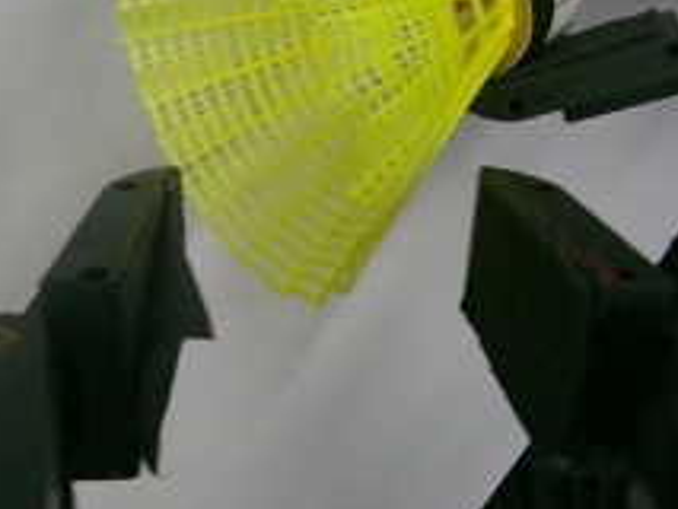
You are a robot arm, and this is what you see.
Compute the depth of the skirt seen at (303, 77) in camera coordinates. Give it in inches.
~4.3 in.
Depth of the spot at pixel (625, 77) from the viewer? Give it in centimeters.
~12.9 cm.
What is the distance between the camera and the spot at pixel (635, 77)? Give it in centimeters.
~12.9 cm.
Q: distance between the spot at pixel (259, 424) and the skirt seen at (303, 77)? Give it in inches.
~4.3 in.
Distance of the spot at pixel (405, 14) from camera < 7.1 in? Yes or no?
Yes.
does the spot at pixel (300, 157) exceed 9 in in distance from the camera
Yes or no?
No.
